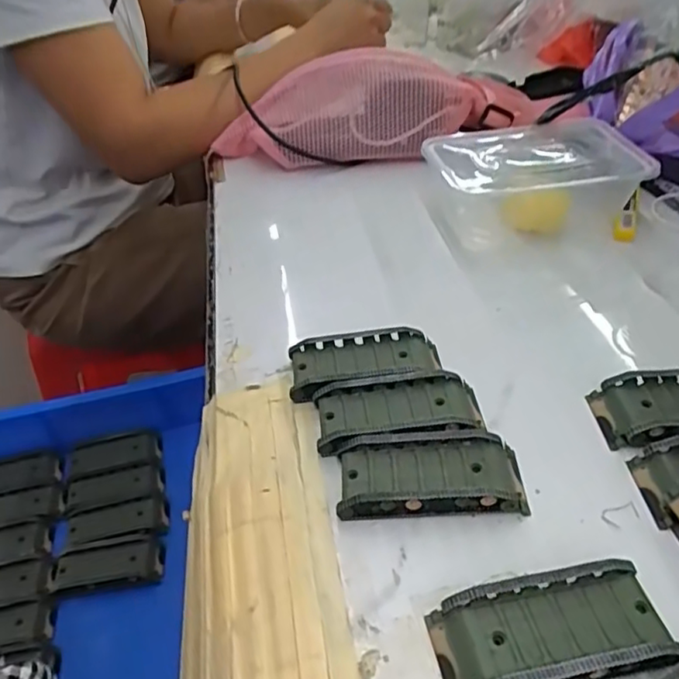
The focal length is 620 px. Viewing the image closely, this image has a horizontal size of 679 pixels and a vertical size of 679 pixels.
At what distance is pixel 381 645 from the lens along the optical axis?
0.898ft

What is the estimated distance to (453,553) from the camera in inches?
11.97

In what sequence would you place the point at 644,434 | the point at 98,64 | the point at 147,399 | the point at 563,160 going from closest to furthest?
1. the point at 644,434
2. the point at 563,160
3. the point at 98,64
4. the point at 147,399

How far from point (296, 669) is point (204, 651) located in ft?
0.15

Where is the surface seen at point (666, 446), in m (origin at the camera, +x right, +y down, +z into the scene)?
(0.175, 0.057, 0.329)

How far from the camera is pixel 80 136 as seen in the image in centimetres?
69.1

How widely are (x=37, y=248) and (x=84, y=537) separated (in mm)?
380

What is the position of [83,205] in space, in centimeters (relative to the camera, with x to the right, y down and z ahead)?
(-32.0, -16.7, 77.0)

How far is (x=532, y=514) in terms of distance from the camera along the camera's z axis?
1.045ft

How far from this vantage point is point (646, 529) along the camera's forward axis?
309mm

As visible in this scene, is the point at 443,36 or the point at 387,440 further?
the point at 443,36

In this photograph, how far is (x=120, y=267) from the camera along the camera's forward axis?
2.580 ft

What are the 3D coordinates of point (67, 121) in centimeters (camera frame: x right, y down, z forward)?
(-29.4, -23.6, 66.6)

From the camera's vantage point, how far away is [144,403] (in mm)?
672

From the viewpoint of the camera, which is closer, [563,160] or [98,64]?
[563,160]

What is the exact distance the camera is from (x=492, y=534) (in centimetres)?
31.1

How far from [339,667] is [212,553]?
0.276ft

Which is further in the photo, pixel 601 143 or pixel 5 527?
pixel 5 527

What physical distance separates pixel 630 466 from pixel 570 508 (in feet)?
0.15

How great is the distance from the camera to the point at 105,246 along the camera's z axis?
78.2 centimetres

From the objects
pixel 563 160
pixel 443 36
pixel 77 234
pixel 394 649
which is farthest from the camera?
pixel 443 36

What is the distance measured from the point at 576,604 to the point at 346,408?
15.8 cm

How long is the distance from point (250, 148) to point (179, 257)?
0.19 m
